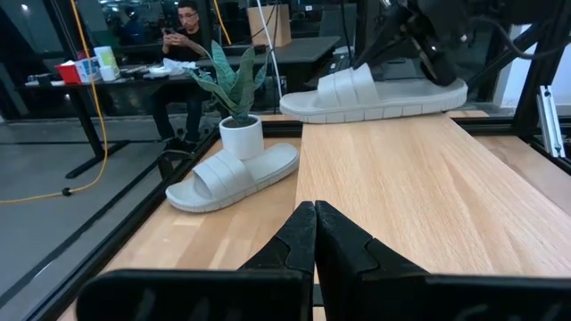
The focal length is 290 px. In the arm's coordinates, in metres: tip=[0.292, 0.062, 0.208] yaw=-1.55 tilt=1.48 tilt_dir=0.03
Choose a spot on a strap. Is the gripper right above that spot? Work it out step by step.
Strap: pixel (225, 175)
Where the gripper would land: below the image
Offset right in the image: about -0.131 m
Offset up in the image: about 0.345 m
Image right, in the arm's axes = (cos(yaw), sin(yaw)) = (cos(-1.55), sin(-1.55)) = (0.021, -1.000)
Image up, in the arm's axes = (-sin(yaw), cos(yaw)) = (1.000, 0.021)
Move = offset right * image right + offset up * image up = -0.131 * (0.021, -1.000) + 0.345 * (1.000, 0.021) = (0.342, 0.138) m
Goal = tip + move = (0.292, 0.062) + (0.342, 0.138) = (0.634, 0.200) m
Distance to move = sqrt(0.342^2 + 0.138^2) = 0.369 m
Lined up (within 0.02 m)? 0.369 >= 0.02, so no
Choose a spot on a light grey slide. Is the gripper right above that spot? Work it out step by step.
Light grey slide: pixel (350, 98)
Where the gripper would land: below the image
Offset right in the image: about 0.069 m
Offset up in the image: about 0.297 m
Image right, in the arm's axes = (cos(yaw), sin(yaw)) = (cos(-1.55), sin(-1.55)) = (0.021, -1.000)
Image up, in the arm's axes = (-sin(yaw), cos(yaw)) = (1.000, 0.021)
Move = offset right * image right + offset up * image up = 0.069 * (0.021, -1.000) + 0.297 * (1.000, 0.021) = (0.298, -0.063) m
Goal = tip + move = (0.292, 0.062) + (0.298, -0.063) = (0.590, -0.001) m
Distance to move = sqrt(0.298^2 + (-0.063)^2) = 0.305 m
Lined up (within 0.02 m)? 0.305 >= 0.02, so no
